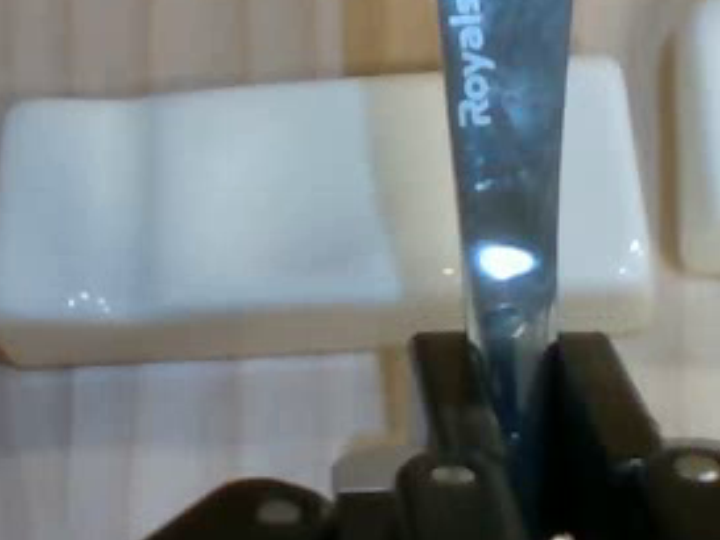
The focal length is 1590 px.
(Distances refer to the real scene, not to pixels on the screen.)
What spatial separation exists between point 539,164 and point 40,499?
12.3cm

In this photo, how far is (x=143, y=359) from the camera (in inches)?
10.40

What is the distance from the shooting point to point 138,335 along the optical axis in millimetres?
257

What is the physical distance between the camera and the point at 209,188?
0.842 feet

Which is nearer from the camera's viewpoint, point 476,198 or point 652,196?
point 476,198

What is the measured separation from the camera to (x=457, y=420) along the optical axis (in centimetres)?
15.9

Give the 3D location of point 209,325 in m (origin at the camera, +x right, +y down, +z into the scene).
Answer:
(-0.024, 0.009, 0.254)

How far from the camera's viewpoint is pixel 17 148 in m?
0.26

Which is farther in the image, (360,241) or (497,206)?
(360,241)

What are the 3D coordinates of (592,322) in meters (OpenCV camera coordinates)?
(0.036, 0.008, 0.253)

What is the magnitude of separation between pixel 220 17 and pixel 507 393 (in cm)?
13.2

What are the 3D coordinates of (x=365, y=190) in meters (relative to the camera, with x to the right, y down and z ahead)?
(0.001, -0.013, 0.254)

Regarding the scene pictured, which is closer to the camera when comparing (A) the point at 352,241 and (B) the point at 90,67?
(A) the point at 352,241

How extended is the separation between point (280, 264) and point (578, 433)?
0.10 m

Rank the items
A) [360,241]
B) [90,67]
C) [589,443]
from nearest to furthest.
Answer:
[589,443] < [360,241] < [90,67]

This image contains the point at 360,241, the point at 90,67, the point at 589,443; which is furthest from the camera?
the point at 90,67

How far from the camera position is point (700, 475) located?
0.14m

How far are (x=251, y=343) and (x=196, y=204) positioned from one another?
0.02 meters

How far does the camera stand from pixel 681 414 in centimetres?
25.7

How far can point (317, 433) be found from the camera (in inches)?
10.29

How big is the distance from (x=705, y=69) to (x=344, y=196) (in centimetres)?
6.0

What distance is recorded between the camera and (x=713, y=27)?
260mm

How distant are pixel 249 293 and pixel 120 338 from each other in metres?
0.02
